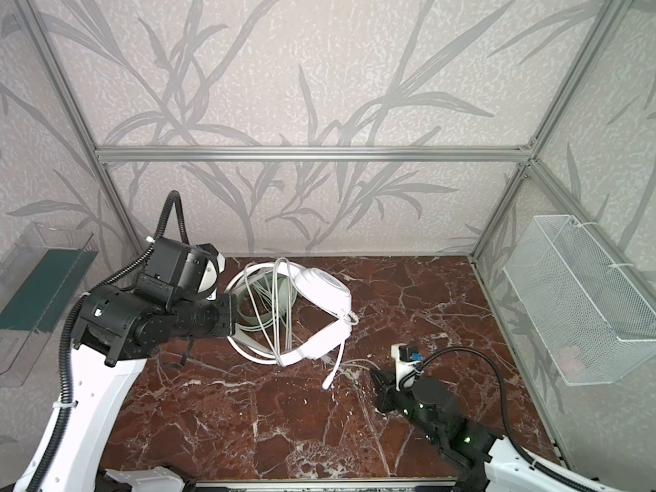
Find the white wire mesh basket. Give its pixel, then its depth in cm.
(604, 339), 62.5 cm
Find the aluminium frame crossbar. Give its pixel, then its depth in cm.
(497, 153), 96.5 cm
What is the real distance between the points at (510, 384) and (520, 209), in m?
0.517
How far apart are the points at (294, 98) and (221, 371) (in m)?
0.734
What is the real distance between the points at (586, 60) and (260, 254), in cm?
99.2
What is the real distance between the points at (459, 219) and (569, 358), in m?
0.571
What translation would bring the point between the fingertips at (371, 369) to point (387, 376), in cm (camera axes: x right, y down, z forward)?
1.6, -0.3, -7.2
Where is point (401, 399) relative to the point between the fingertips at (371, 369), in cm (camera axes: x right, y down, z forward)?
3.5, 3.2, -11.2
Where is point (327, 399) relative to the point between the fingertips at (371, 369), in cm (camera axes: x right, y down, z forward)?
-9.4, 10.0, 9.7
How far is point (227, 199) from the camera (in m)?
1.099
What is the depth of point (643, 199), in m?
0.689
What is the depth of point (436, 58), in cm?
81.4
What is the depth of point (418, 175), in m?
1.048
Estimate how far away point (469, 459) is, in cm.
58.3
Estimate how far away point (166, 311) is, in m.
0.417
